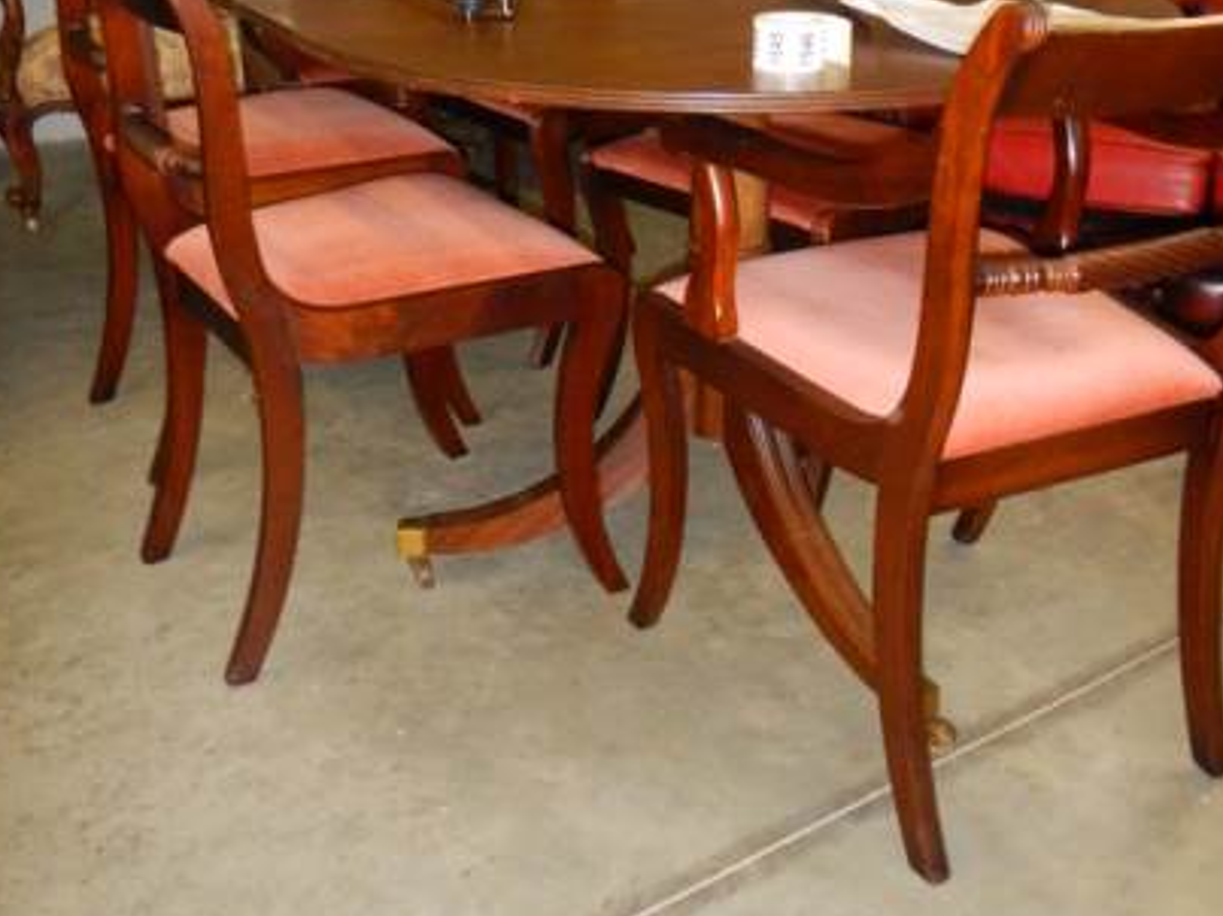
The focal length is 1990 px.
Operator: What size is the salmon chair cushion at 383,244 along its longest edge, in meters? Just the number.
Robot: 0.472
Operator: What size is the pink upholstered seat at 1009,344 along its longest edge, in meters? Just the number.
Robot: 0.564
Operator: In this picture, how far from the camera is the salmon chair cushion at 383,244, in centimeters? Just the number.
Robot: 229.1
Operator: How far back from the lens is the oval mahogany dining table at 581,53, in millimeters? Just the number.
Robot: 2073
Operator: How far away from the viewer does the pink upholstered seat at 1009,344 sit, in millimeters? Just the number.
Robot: 2007
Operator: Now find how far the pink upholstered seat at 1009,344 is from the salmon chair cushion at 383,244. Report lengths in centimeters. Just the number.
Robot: 73.4
